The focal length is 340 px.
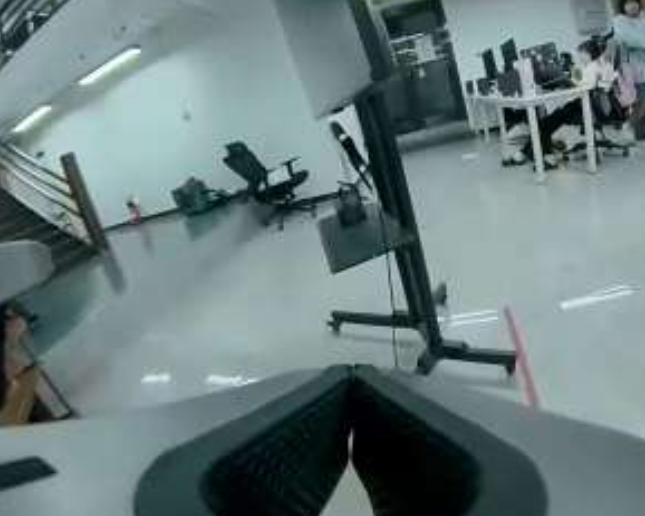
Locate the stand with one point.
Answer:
(411,264)

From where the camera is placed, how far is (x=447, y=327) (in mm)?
1433

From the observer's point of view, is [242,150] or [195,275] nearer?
[195,275]

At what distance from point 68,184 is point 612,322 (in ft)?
16.498

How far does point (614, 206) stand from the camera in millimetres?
1769

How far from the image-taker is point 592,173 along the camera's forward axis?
235.2 cm

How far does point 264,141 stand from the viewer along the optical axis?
3960 mm

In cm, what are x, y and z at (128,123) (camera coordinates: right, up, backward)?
(-294.7, 188.9, -440.2)

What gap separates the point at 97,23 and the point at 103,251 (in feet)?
8.970

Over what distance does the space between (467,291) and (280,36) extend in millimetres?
3437

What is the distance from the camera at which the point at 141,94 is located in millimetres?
4141

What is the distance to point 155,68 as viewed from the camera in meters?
3.909

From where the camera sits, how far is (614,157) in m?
2.476

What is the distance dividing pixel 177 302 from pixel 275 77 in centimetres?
271.9

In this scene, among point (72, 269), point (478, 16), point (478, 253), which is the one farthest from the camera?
point (478, 16)

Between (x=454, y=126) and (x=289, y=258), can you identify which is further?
(x=454, y=126)

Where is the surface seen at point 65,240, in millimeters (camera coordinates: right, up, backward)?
(-3245, 113, -3746)

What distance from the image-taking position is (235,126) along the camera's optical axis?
3.972 meters
